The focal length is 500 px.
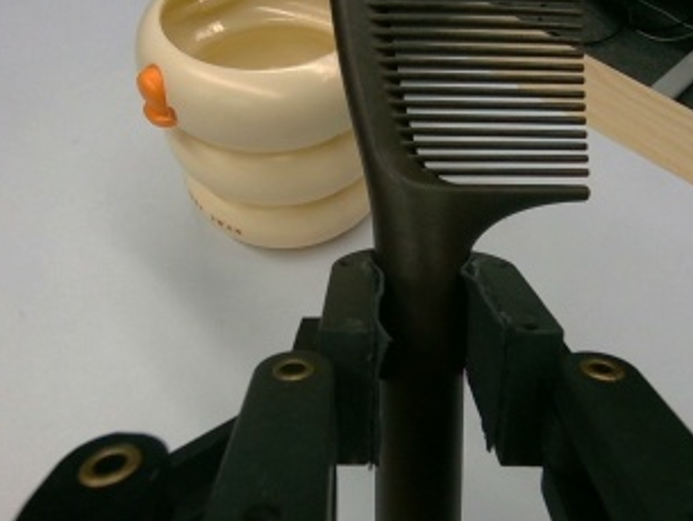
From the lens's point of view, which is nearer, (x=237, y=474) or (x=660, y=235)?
(x=237, y=474)

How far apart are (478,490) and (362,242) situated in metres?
0.123

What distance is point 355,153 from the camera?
20.4 cm

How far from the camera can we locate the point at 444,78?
9.4 centimetres

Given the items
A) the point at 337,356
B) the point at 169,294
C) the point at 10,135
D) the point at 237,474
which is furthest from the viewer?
the point at 10,135

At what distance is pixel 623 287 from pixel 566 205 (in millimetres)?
53

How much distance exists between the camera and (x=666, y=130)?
1.051 feet

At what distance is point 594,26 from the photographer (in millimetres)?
1463

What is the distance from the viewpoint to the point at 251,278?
24.0 cm

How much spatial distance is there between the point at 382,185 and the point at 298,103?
0.091m

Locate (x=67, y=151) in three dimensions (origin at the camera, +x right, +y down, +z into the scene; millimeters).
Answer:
(-157, -62, 289)

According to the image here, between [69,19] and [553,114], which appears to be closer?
[553,114]

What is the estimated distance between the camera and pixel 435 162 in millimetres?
93

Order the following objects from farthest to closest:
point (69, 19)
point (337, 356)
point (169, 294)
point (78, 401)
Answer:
1. point (69, 19)
2. point (169, 294)
3. point (78, 401)
4. point (337, 356)

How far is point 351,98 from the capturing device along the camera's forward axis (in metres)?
0.097

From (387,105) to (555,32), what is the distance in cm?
3.6

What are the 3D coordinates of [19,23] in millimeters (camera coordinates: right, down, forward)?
(-226, -164, 355)

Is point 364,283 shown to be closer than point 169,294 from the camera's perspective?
Yes

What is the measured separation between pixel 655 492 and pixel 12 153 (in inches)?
13.19

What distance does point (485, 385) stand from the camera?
8.1 centimetres

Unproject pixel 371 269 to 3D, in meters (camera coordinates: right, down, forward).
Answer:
(0.005, 0.002, 0.096)

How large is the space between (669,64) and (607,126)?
1361 mm

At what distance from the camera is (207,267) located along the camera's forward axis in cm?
24.3
